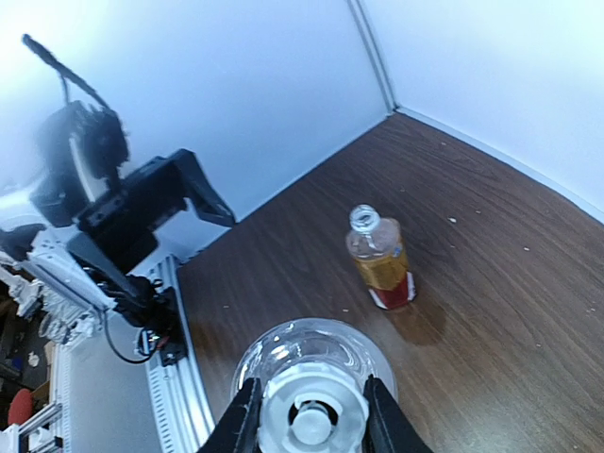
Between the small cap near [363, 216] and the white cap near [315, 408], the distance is 304 millimetres.
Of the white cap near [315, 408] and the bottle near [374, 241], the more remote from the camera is the bottle.
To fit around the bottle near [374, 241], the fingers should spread 64 millimetres.
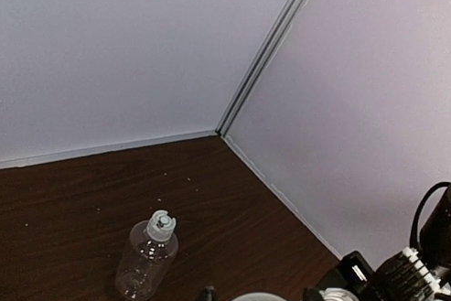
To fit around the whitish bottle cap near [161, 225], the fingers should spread 32 millimetres.
